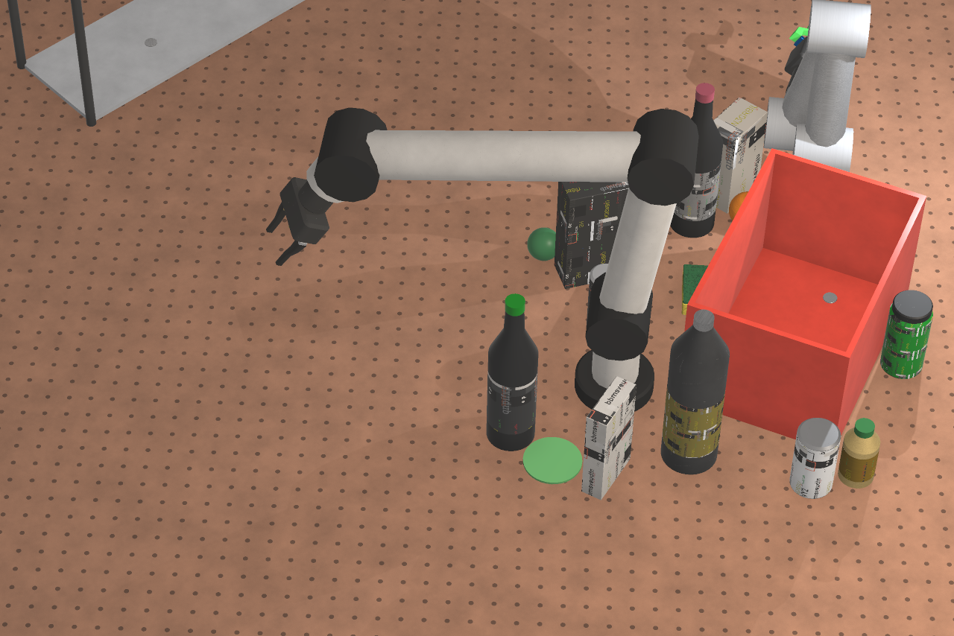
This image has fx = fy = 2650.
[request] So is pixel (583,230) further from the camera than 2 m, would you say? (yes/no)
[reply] Yes
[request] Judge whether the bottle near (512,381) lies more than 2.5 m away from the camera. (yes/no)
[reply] Yes
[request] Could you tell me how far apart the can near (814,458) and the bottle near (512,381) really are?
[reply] 0.47 m
